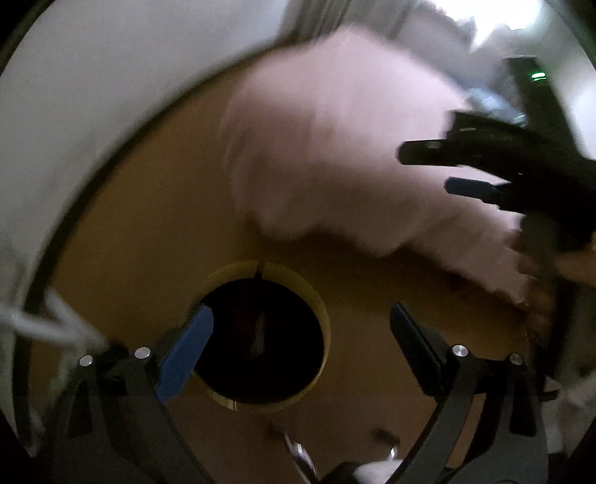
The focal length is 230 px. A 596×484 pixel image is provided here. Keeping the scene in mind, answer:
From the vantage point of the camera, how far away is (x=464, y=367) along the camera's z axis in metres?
0.056

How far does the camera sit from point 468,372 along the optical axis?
5.3 centimetres

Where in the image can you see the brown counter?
(149, 238)

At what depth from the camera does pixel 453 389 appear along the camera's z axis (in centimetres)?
4.9

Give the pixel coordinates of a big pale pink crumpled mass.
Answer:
(335, 148)

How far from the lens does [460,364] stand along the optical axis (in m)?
0.058
